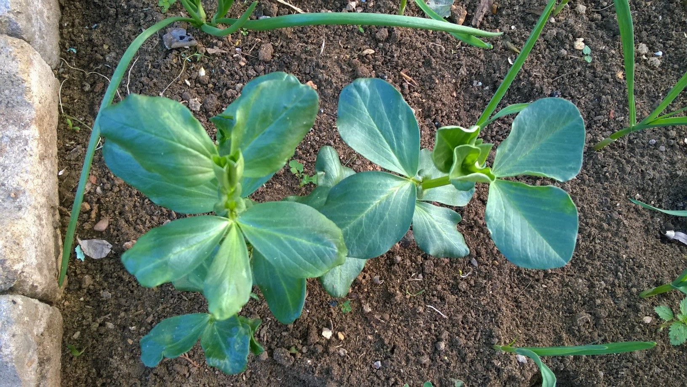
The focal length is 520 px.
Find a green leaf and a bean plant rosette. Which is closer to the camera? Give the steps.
Green leaf: at (160, 139), depth ≈ 26.3 cm
Bean plant rosette: at (235, 221), depth ≈ 29.9 cm
Depths: 26.3 < 29.9
Answer: green leaf
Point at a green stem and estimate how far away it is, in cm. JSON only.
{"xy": [355, 20], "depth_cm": 38.0}
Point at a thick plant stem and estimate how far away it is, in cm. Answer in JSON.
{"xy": [97, 133], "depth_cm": 40.2}
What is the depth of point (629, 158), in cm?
52.2
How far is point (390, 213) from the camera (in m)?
0.325
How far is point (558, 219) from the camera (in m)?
0.298
